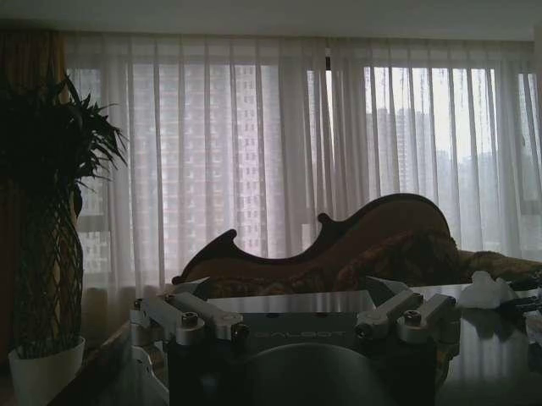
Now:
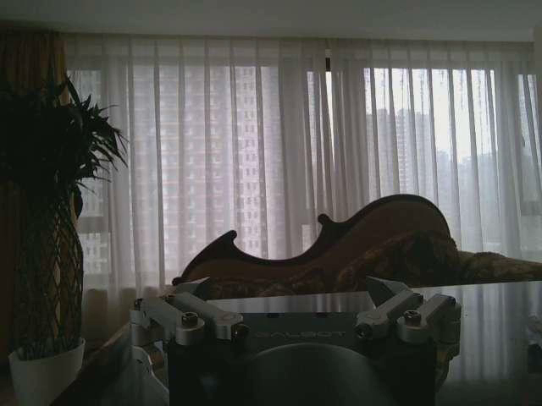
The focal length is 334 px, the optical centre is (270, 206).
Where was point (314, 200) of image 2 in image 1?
[314, 200]
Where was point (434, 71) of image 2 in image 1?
[434, 70]
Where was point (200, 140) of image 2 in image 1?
[199, 139]
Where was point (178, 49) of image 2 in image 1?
[178, 48]
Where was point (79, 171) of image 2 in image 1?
[78, 170]
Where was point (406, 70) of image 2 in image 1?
[406, 69]
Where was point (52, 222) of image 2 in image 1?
[51, 221]
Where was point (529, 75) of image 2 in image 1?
[530, 74]
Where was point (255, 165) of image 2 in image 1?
[255, 164]
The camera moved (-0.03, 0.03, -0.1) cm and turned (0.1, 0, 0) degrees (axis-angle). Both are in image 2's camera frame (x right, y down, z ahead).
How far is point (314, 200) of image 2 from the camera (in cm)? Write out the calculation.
Match in image 1: (314, 200)
Lens distortion: small
With the camera's turn undone = (314, 200) rotated by (-0.1, 0, 0) degrees = (314, 201)
Parallax in y = 201 - 200 = 1 px, too small to triangulate
Depth ≈ 258.3 cm
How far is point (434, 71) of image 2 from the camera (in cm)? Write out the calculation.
Match in image 1: (434, 70)
Lens distortion: small
With the camera's turn undone = (434, 70) rotated by (-0.1, 0, 0) degrees = (434, 71)
Parallax in x = 434 - 434 = 0 px, too small to triangulate
Depth ≈ 273.1 cm
